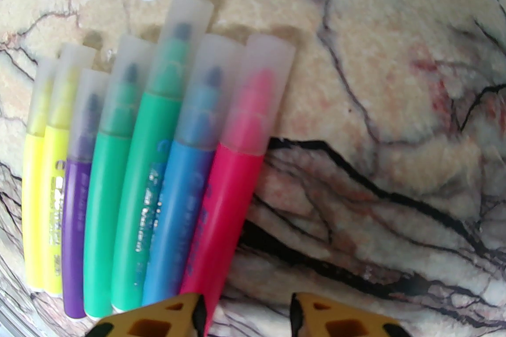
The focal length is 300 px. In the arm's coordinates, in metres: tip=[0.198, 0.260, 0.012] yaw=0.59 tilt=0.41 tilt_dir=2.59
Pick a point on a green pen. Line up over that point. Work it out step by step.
Green pen: pixel (190, 12)
Where the gripper would land: (262, 264)
Offset right in the image ≈ -0.025 m
Offset up in the image ≈ 0.092 m
Image right, in the arm's axes = (cos(yaw), sin(yaw)) = (cos(0.59), sin(0.59)) = (0.831, 0.556)
Image up, in the arm's axes = (-sin(yaw), cos(yaw)) = (-0.556, 0.831)
Move = offset right × image right + offset up × image up = -0.025 × (0.831, 0.556) + 0.092 × (-0.556, 0.831) = (-0.072, 0.063) m
Target = tip + move = (0.198, 0.260) + (-0.072, 0.063) = (0.126, 0.323) m
Length of the move = √((-0.072)² + 0.063²) = 0.096 m
Lined up before the move (within 0.02 m)? 0.096 ≥ 0.02, so no
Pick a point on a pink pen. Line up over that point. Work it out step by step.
Pink pen: pixel (269, 56)
Where the gripper would land: (262, 264)
Offset right in the image ≈ 0.003 m
Offset up in the image ≈ 0.073 m
Image right, in the arm's axes = (cos(yaw), sin(yaw)) = (cos(0.59), sin(0.59)) = (0.831, 0.556)
Image up, in the arm's axes = (-sin(yaw), cos(yaw)) = (-0.556, 0.831)
Move = offset right × image right + offset up × image up = 0.003 × (0.831, 0.556) + 0.073 × (-0.556, 0.831) = (-0.038, 0.062) m
Target = tip + move = (0.198, 0.260) + (-0.038, 0.062) = (0.160, 0.322) m
Length of the move = √((-0.038)² + 0.062²) = 0.073 m
Lined up before the move (within 0.02 m)? 0.073 ≥ 0.02, so no
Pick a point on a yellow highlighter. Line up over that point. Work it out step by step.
Yellow highlighter: pixel (76, 57)
Where the gripper would land: (262, 264)
Offset right in the image ≈ -0.076 m
Offset up in the image ≈ 0.080 m
Image right, in the arm's axes = (cos(yaw), sin(yaw)) = (cos(0.59), sin(0.59)) = (0.831, 0.556)
Image up, in the arm's axes = (-sin(yaw), cos(yaw)) = (-0.556, 0.831)
Move = offset right × image right + offset up × image up = -0.076 × (0.831, 0.556) + 0.080 × (-0.556, 0.831) = (-0.108, 0.024) m
Target = tip + move = (0.198, 0.260) + (-0.108, 0.024) = (0.090, 0.284) m
Length of the move = √((-0.108)² + 0.024²) = 0.111 m
Lined up before the move (within 0.02 m)? 0.111 ≥ 0.02, so no
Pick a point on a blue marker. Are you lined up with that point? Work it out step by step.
Blue marker: pixel (210, 87)
Where the gripper would land: (262, 264)
Offset right in the image ≈ -0.015 m
Offset up in the image ≈ 0.063 m
Image right, in the arm's axes = (cos(yaw), sin(yaw)) = (cos(0.59), sin(0.59)) = (0.831, 0.556)
Image up, in the arm's axes = (-sin(yaw), cos(yaw)) = (-0.556, 0.831)
Move = offset right × image right + offset up × image up = -0.015 × (0.831, 0.556) + 0.063 × (-0.556, 0.831) = (-0.047, 0.044) m
Target = tip + move = (0.198, 0.260) + (-0.047, 0.044) = (0.151, 0.304) m
Length of the move = √((-0.047)² + 0.044²) = 0.064 m
Lined up (within 0.02 m)? 0.064 ≥ 0.02, so no
